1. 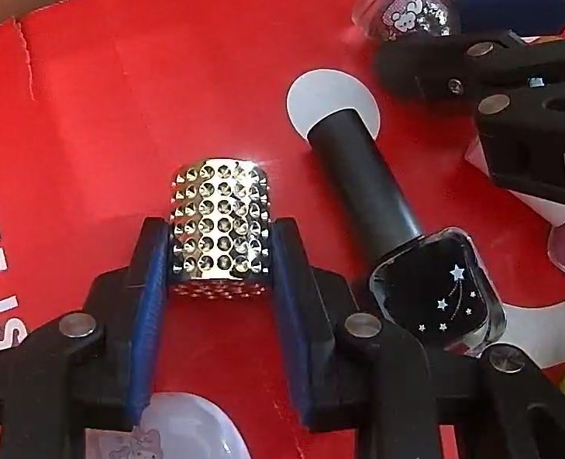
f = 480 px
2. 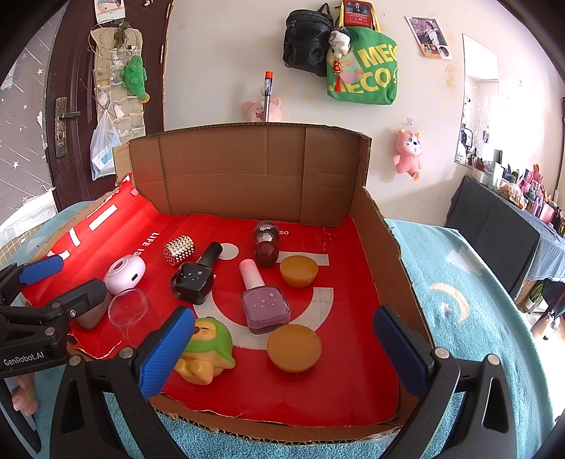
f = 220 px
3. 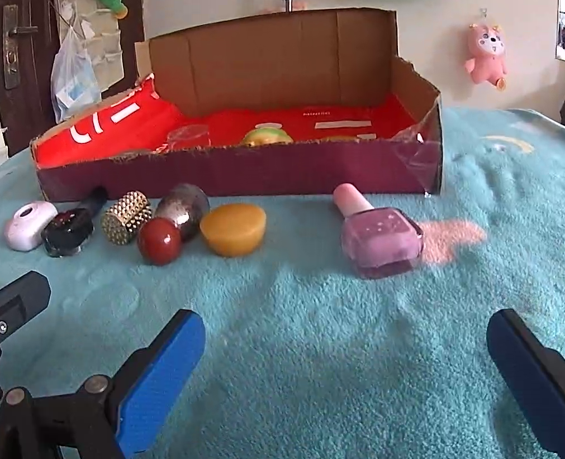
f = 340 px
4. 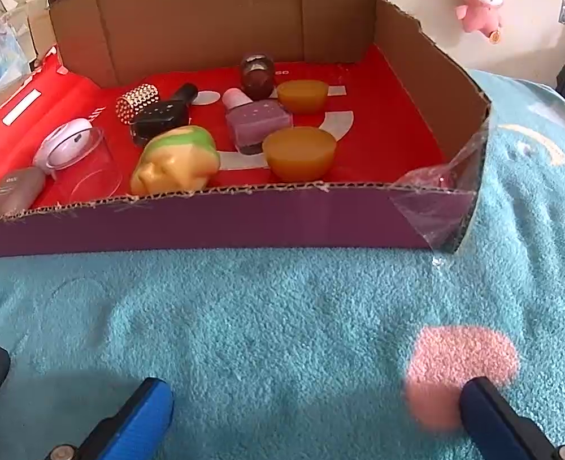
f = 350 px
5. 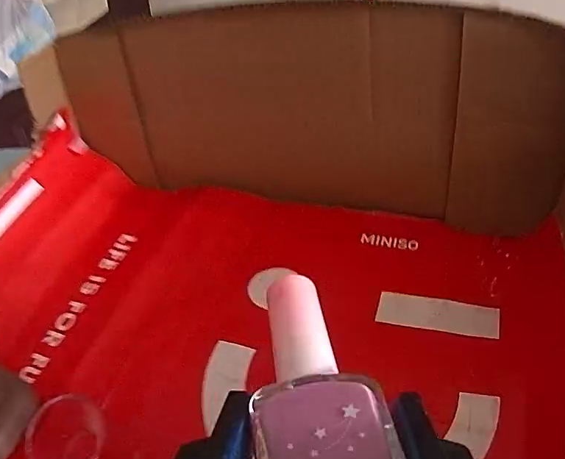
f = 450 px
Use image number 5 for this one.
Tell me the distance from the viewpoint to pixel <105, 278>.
Maybe 270 mm.
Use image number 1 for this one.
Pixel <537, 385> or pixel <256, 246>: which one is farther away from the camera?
That would be pixel <256, 246>.
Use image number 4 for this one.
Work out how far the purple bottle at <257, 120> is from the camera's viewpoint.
Roughly 193 mm.
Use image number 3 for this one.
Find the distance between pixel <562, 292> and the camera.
Maybe 121 mm.
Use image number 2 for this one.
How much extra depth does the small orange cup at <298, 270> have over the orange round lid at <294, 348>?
About 71 mm further away.
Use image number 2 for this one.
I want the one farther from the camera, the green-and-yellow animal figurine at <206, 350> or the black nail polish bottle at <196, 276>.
The black nail polish bottle.
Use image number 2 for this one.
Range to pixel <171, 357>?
77 mm.
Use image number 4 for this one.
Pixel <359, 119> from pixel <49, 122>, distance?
roughly 290 mm
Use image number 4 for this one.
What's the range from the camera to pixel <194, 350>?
The camera is 117 mm from pixel <194, 350>.
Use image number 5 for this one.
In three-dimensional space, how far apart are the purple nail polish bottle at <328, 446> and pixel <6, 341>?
Around 230 mm.
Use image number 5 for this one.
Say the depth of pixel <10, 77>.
Pixel <10, 77> sits about 787 mm away.
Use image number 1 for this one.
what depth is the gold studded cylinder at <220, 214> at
113 mm from the camera.
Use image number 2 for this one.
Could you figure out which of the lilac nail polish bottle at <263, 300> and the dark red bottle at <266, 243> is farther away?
The dark red bottle, I'd say.
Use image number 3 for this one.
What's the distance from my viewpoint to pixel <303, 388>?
Close to 112 mm.
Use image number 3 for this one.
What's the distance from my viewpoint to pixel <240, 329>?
Depth: 141 mm.
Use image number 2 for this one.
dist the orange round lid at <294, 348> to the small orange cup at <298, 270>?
Approximately 85 mm.
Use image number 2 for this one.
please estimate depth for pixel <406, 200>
Depth: 1074 mm.
